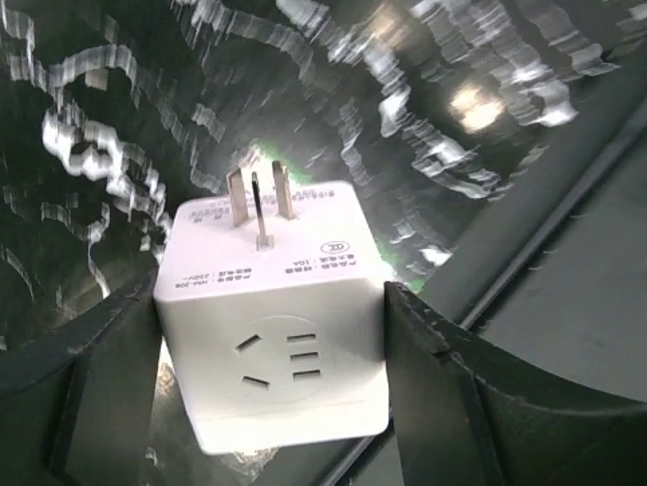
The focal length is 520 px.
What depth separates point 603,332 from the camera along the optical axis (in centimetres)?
31.4

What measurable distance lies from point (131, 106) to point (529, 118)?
21.8cm

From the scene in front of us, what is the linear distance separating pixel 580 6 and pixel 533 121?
0.237 ft

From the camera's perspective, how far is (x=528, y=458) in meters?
0.07

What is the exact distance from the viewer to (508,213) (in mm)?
305

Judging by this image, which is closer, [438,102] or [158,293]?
[158,293]

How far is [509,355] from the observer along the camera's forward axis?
0.10m

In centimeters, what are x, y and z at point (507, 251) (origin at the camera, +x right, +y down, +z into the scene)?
(10.4, 0.4, 30.8)

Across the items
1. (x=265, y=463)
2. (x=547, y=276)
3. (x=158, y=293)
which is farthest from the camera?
(x=547, y=276)

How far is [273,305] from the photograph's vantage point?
0.423 ft

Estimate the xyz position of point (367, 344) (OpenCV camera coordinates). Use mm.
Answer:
(11, 26, 137)

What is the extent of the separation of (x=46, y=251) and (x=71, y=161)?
0.155 ft

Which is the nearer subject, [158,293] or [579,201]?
[158,293]

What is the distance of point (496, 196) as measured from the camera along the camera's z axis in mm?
300

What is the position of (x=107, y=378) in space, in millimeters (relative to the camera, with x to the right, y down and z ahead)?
(-39, 25, 93)

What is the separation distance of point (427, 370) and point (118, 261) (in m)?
0.20

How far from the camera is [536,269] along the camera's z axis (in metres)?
0.31

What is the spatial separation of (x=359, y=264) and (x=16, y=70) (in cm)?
21.8

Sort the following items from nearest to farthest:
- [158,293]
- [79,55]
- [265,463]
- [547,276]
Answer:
[158,293] < [79,55] < [265,463] < [547,276]

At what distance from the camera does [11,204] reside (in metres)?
0.25

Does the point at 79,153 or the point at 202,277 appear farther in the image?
the point at 79,153

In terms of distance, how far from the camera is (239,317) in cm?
13.0

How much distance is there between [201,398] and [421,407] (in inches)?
2.42
